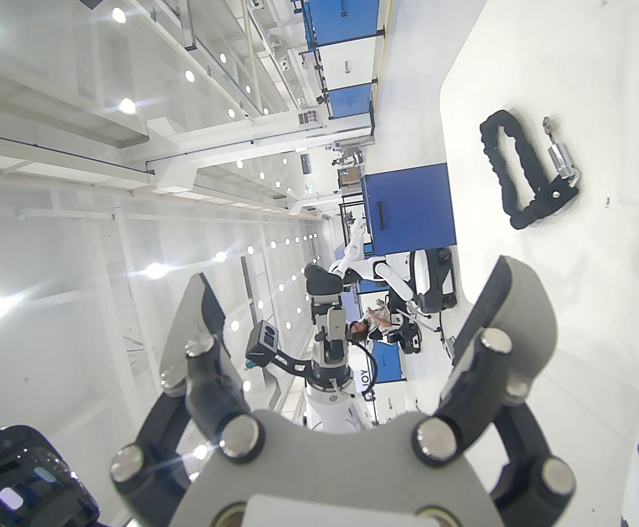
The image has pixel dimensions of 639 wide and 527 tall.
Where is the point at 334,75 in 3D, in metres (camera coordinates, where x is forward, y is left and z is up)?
(4.531, -0.298, 3.329)

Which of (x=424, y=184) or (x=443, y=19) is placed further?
(x=443, y=19)

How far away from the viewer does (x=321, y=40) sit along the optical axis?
387.5 centimetres

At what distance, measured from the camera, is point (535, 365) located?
0.247 feet

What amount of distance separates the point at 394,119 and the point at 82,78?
403.5 cm

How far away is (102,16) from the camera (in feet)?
9.712

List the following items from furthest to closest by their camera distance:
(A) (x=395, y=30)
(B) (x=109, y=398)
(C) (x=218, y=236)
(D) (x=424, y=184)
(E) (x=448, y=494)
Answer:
(C) (x=218, y=236) → (A) (x=395, y=30) → (B) (x=109, y=398) → (D) (x=424, y=184) → (E) (x=448, y=494)

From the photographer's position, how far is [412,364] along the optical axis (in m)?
3.101

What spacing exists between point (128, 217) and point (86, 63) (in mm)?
1838

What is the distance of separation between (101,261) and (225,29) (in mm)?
4463

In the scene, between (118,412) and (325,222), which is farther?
(325,222)

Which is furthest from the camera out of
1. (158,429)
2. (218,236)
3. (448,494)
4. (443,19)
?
(218,236)

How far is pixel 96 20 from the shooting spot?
2.895 m

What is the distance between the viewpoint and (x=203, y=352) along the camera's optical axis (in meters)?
0.087

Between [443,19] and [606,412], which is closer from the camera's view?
[606,412]

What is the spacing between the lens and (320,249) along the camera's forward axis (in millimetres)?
6547

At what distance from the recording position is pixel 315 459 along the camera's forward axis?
57 millimetres

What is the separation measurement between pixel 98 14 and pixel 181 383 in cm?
493.3

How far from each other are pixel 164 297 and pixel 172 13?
3791mm

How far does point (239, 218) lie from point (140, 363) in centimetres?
345.4

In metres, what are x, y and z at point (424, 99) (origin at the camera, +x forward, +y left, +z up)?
(2.588, -1.086, 1.673)

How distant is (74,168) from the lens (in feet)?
9.040

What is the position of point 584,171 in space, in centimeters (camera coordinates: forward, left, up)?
(28.6, -31.7, 10.9)
